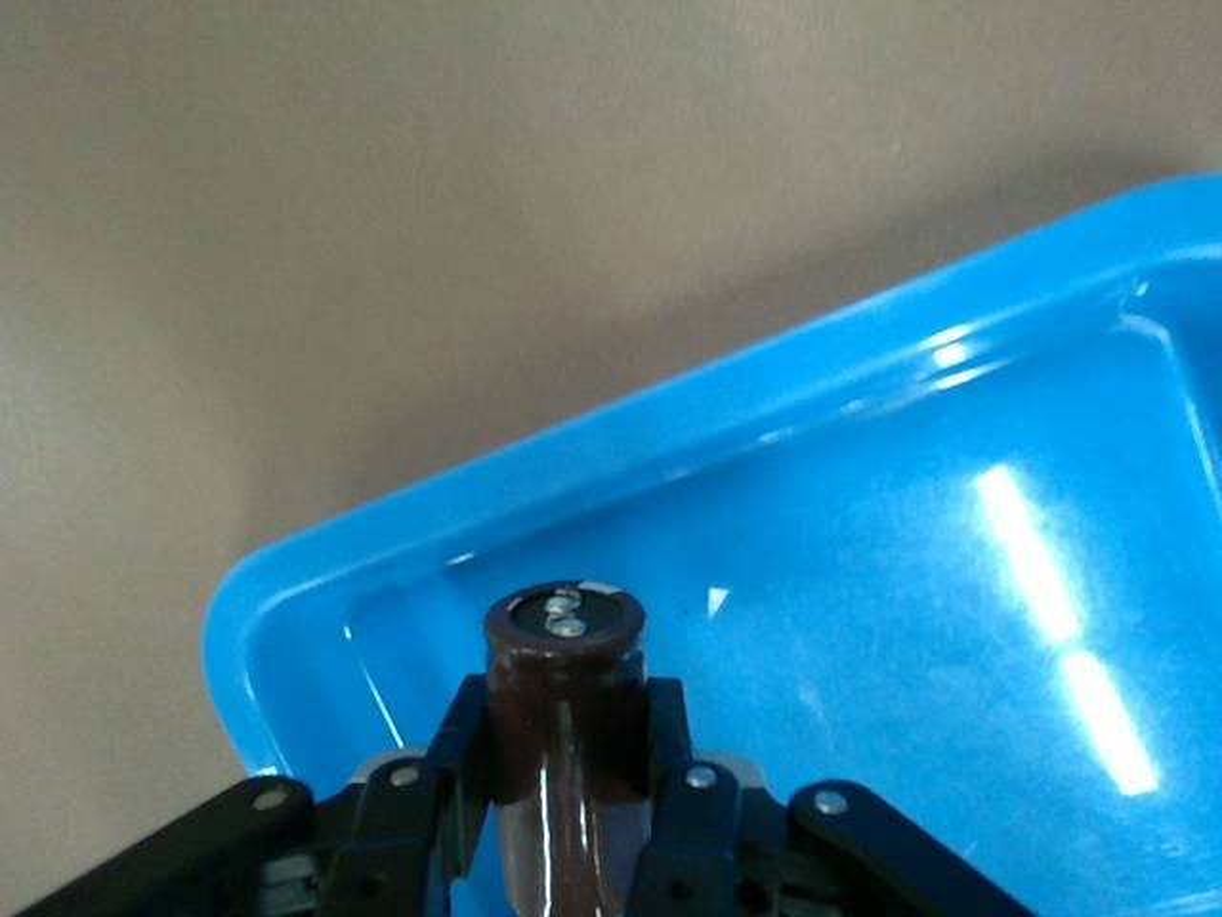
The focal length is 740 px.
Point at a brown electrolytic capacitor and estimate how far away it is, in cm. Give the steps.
Location: (566, 660)
Edge pixels: (494, 752), (647, 746)
Size in the image = sqrt((647 - 494)^2 + (752 - 746)^2) = 153 px
Actual size ≈ 2.8 cm
Distance from the camera = focal length * actual size / size in the image = 740 * 2.8 / 153 = 13.5 cm
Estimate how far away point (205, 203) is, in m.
0.193
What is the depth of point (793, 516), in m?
0.177
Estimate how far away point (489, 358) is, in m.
0.186
